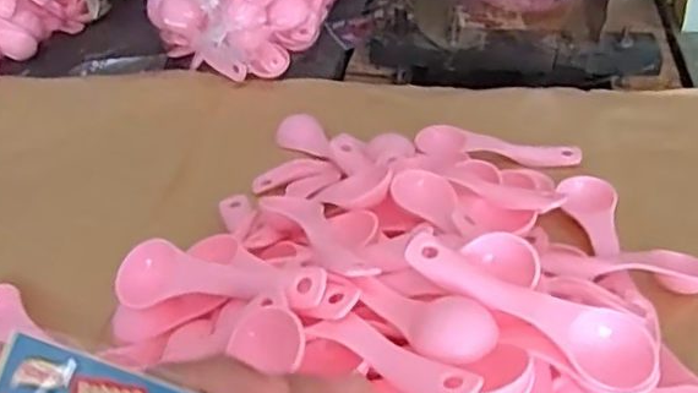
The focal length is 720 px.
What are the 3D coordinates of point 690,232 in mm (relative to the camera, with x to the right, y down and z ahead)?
(209, 22, 437)

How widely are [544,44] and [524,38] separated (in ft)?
0.06

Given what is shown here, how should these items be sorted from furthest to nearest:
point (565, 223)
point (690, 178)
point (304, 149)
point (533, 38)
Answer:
point (533, 38) → point (304, 149) → point (690, 178) → point (565, 223)

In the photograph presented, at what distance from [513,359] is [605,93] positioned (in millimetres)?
330

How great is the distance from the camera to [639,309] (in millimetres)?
363

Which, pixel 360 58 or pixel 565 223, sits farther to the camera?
pixel 360 58

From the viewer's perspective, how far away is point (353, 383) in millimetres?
195

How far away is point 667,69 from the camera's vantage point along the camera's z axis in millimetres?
585

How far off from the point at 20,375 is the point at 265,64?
0.44 metres

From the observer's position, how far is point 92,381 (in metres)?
0.19

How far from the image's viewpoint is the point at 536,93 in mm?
563

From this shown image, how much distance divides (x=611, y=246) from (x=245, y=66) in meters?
0.34

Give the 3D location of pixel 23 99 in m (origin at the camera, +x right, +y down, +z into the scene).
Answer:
(-0.270, -0.081, 0.603)

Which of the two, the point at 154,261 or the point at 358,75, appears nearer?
the point at 154,261

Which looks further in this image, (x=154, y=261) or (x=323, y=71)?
(x=323, y=71)

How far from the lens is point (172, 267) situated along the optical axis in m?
0.36

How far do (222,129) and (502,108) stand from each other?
220mm

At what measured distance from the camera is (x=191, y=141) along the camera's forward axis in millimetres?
556

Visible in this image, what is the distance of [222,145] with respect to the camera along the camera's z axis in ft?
1.82

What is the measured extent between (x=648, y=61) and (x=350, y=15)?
29.0cm

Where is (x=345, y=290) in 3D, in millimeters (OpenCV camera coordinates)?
(-1, 42, 327)

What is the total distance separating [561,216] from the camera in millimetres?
427

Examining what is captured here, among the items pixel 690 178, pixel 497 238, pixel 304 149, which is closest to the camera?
pixel 497 238
